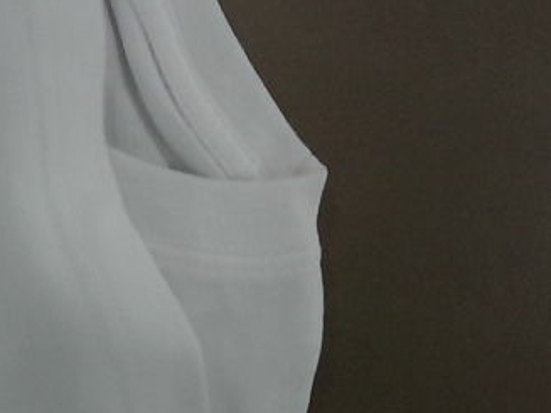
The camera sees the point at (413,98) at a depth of 25.4 cm.
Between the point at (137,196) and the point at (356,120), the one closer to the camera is the point at (137,196).
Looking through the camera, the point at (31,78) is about 18.6 cm away.
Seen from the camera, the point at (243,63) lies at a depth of 22.4 cm.
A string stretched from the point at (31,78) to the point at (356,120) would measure 10.1 cm.
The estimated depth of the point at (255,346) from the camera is 21.5 cm.
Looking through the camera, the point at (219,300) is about 21.1 cm away.
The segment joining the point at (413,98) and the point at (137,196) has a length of 10.1 cm.
